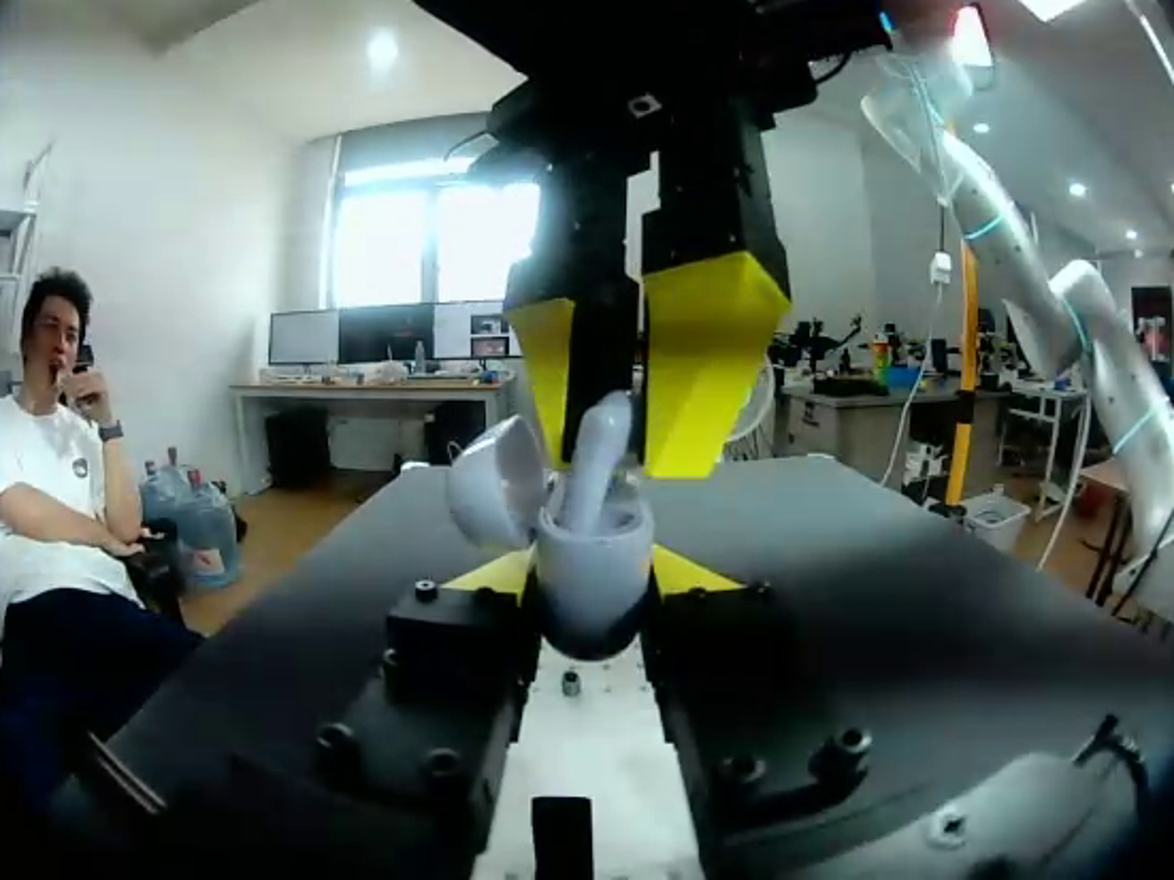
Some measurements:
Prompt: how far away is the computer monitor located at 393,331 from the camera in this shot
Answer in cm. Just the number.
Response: 241.5

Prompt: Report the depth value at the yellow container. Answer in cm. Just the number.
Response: 154.4

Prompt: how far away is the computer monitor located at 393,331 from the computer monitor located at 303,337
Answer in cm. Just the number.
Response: 64.3

